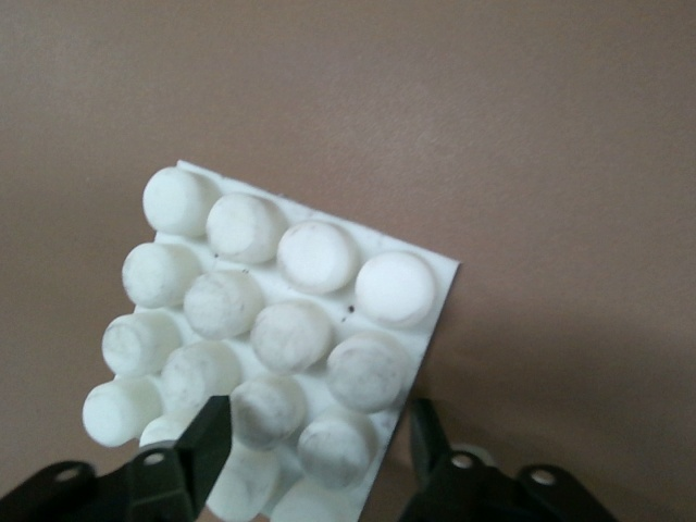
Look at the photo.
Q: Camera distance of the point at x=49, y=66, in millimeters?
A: 214 millimeters
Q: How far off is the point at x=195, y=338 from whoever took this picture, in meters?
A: 0.177 meters
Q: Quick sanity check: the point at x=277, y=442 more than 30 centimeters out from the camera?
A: nope
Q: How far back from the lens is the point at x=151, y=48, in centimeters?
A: 19.6 centimeters
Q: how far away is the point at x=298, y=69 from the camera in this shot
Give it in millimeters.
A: 175 millimeters
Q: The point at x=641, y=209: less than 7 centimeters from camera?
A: nope
